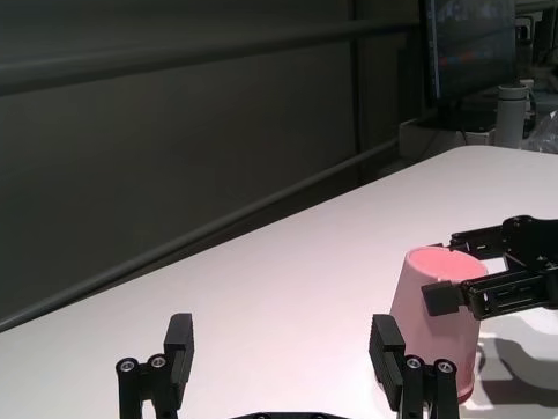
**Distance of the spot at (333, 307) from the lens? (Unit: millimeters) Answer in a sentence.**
That's 427 mm.

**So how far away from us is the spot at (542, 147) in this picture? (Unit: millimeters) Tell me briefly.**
1114 mm.

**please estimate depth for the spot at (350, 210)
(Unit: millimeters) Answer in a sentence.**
I'd estimate 643 mm.

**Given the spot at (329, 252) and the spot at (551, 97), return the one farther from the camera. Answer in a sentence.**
That's the spot at (551, 97).

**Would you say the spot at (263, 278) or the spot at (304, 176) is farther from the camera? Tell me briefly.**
the spot at (304, 176)

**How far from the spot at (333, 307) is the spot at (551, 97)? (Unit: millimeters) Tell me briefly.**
Around 1411 mm.

